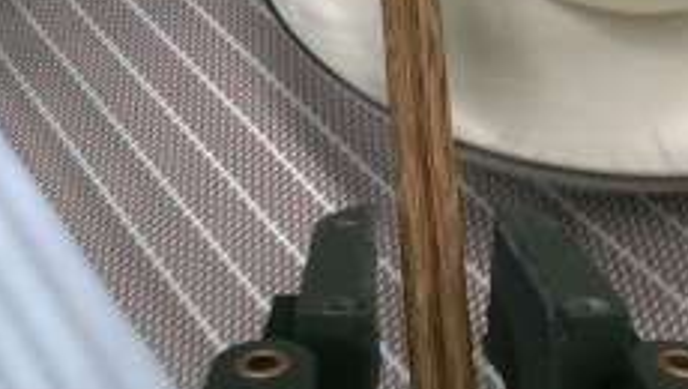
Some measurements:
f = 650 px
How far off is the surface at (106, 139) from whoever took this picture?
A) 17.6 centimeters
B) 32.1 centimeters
A
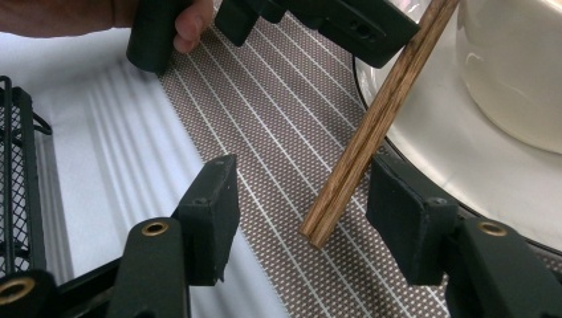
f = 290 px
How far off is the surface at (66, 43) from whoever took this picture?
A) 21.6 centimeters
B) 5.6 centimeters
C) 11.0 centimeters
A
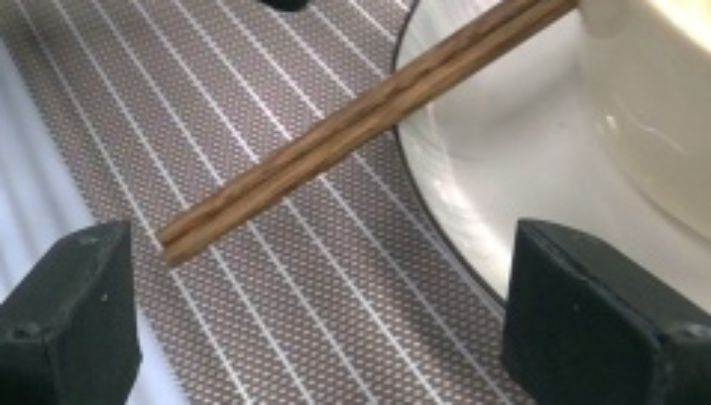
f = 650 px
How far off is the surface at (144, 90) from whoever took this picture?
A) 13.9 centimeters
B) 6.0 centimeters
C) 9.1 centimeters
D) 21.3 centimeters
D
